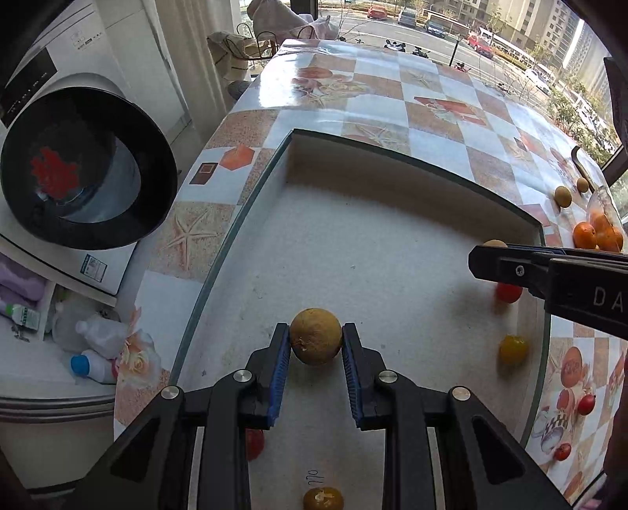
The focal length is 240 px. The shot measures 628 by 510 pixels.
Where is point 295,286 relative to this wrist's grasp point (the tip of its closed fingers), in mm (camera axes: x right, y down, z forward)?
(-12, -24, 15)

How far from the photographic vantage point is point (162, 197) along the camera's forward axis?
42.6 cm

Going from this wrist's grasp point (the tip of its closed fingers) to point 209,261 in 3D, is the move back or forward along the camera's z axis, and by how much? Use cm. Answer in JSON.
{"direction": "forward", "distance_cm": 2.4}

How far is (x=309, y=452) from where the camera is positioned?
0.110 meters

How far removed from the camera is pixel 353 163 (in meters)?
0.160

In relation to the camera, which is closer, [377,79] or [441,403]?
[441,403]

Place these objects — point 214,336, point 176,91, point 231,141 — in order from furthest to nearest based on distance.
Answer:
point 176,91 > point 231,141 > point 214,336

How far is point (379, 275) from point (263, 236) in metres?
0.080

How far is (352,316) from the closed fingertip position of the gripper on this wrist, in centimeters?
2.4

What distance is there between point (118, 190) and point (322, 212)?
2.075ft

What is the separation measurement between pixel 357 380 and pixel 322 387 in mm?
57

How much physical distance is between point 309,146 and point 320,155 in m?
0.011

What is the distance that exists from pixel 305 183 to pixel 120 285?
0.916m

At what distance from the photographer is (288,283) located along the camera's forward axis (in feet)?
0.480

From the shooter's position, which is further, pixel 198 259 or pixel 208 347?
pixel 198 259

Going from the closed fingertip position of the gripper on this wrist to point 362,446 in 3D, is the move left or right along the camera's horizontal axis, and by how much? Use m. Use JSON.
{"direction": "right", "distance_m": 0.027}

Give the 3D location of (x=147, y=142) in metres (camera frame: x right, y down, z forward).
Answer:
(-0.296, -0.221, 0.304)

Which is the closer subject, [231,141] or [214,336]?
[214,336]

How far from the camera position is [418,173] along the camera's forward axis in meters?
0.148

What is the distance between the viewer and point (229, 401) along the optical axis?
0.202ft

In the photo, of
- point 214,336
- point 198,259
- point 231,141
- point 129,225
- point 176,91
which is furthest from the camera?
point 176,91

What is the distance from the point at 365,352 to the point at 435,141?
0.719 ft

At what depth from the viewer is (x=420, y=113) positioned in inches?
8.49

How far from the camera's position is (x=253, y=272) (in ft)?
0.489

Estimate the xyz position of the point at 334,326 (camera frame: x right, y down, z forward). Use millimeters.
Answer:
(8, 27, 110)

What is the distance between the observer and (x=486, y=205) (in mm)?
144

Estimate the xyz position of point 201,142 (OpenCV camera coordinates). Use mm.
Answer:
(-555, -606, 956)
